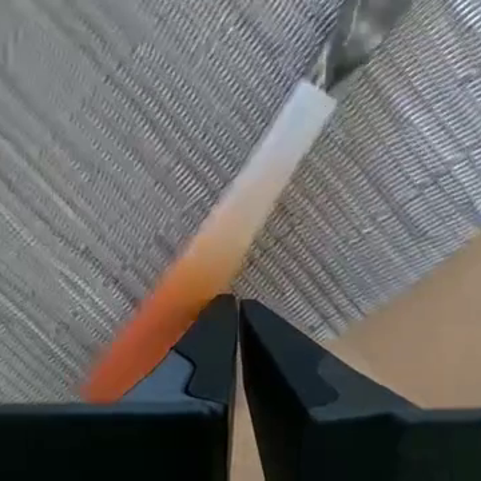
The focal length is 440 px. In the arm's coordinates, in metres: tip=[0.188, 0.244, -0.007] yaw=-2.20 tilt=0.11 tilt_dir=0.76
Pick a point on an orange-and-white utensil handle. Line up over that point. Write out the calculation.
Orange-and-white utensil handle: at (238, 215)
Going straight down, the gripper lands at: (240, 291)
Offset right in the picture ≈ -0.001 m
Offset up in the picture ≈ 0.025 m
Picture right, in the arm's axes = (cos(yaw), sin(yaw)) = (cos(-2.20), sin(-2.20)) = (-0.589, -0.808)
Picture up, in the arm's axes = (-sin(yaw), cos(yaw)) = (0.808, -0.589)
Move = offset right × picture right + offset up × picture up = -0.001 × (-0.589, -0.808) + 0.025 × (0.808, -0.589) = (0.021, -0.014) m
Target = tip + move = (0.188, 0.244) + (0.021, -0.014) = (0.209, 0.230) m
Distance to move = √(0.021² + (-0.014)²) = 0.025 m
Lined up already (within 0.02 m)? 0.025 ≥ 0.02, so no
